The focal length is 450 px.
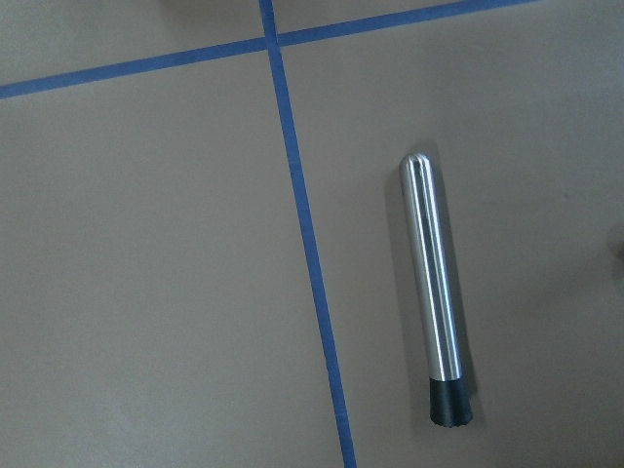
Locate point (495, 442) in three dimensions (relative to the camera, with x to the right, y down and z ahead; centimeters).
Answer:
(15.1, 16.9, 37.2)

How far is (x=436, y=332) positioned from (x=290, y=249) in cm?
12.9

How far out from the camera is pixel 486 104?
355 mm

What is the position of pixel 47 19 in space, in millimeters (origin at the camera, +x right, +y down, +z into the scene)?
(-203, -166, 345)

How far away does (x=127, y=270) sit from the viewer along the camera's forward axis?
1.176 ft

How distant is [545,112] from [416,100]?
10.2 cm

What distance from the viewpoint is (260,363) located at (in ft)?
1.198

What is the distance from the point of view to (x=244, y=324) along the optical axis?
36.3cm

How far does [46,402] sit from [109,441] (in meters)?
0.060

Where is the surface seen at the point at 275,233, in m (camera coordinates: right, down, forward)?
(-0.029, -0.003, 0.359)

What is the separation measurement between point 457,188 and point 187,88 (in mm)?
225

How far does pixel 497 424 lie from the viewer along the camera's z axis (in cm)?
37.1

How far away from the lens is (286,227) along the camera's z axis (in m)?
0.358

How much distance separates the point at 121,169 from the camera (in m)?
0.353

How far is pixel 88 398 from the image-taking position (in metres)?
0.364

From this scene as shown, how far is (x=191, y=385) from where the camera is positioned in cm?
36.5

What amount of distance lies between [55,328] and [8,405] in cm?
7.5

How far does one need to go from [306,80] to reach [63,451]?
0.356 meters
